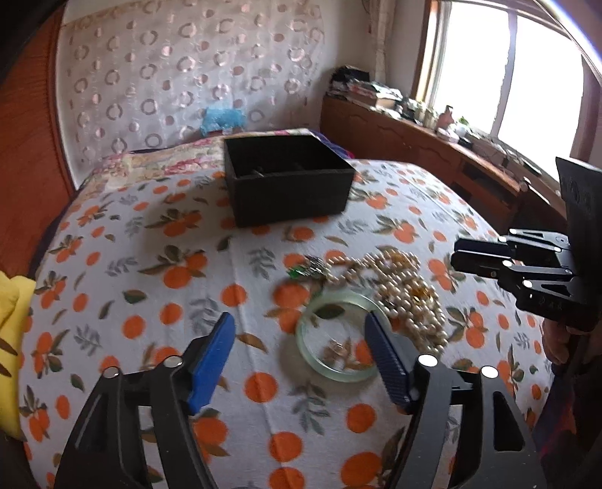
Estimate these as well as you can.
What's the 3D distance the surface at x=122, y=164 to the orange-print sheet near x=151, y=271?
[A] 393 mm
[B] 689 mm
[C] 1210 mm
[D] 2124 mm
C
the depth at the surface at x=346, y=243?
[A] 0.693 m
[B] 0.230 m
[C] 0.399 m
B
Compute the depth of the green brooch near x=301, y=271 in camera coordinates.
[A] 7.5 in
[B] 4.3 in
A
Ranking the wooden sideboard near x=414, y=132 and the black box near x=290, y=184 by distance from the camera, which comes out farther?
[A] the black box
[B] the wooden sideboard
B
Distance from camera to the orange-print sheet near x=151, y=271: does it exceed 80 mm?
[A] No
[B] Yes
B
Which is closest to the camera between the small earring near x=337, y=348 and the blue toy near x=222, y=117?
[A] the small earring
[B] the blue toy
A
